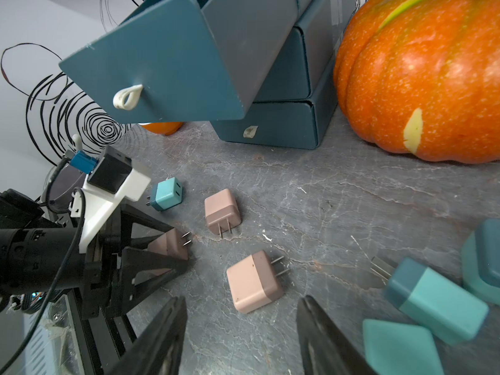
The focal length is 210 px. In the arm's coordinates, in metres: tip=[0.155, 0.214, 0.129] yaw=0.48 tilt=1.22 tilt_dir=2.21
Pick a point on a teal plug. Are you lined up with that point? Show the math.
Teal plug: pixel (420, 292)
Spot straight below the gripper: (299, 343)
Error right in the image ~ 0.091 m
Error up in the image ~ 0.018 m
Image right, in the arm's axes = (cos(yaw), sin(yaw)) = (cos(0.48), sin(0.48)) = (0.887, 0.462)
Image up, in the arm's axes = (-sin(yaw), cos(yaw)) = (-0.462, 0.887)
Move = error right * image right + error up * image up = 0.091 * (0.887, 0.462) + 0.018 * (-0.462, 0.887) = (0.072, 0.058) m
Goal = tip + move = (0.155, 0.214) + (0.072, 0.058) = (0.227, 0.272) m
Distance to move = sqrt(0.072**2 + 0.058**2) = 0.092 m
Lined up (within 0.02 m)? 0.092 >= 0.02, so no
